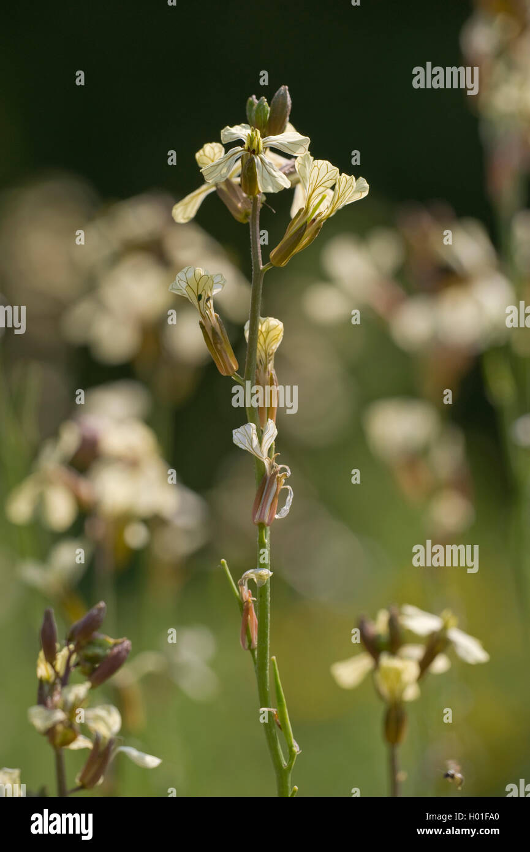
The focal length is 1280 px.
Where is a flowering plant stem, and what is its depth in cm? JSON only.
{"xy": [261, 553], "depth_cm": 22.1}
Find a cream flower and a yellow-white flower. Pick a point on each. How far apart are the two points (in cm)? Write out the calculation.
Cream flower: pixel (257, 155), depth ≈ 22.3 cm
Yellow-white flower: pixel (209, 318), depth ≈ 23.4 cm
Difference in the image plane ≈ 2.9 cm
Depth difference = 23.4 − 22.3 = 1.1 cm
Straight-line distance = √(difference in the image plane² + depth difference²) = √(2.9² + 1.1²) = 3.1 cm
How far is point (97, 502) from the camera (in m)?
0.314
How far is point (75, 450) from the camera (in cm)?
31.9
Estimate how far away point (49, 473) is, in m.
0.312
